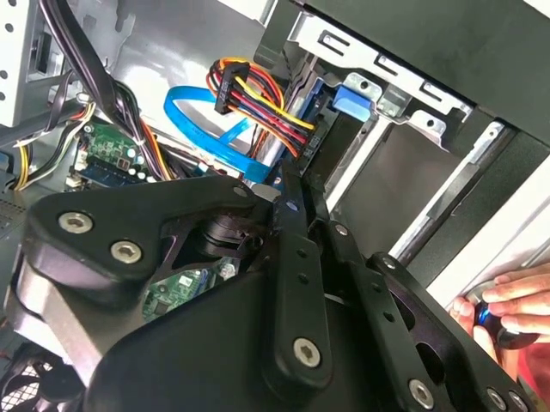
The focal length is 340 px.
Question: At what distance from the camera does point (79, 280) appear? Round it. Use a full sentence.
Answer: In camera coordinates, point (79, 280) has a depth of 6 centimeters.

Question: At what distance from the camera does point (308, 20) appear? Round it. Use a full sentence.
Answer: In camera coordinates, point (308, 20) has a depth of 13 centimeters.

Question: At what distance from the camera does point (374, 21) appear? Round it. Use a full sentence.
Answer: In camera coordinates, point (374, 21) has a depth of 13 centimeters.

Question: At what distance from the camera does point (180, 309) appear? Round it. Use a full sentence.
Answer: In camera coordinates, point (180, 309) has a depth of 7 centimeters.

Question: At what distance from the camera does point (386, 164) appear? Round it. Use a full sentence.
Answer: In camera coordinates, point (386, 164) has a depth of 28 centimeters.

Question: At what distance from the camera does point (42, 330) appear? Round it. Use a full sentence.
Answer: In camera coordinates, point (42, 330) has a depth of 7 centimeters.

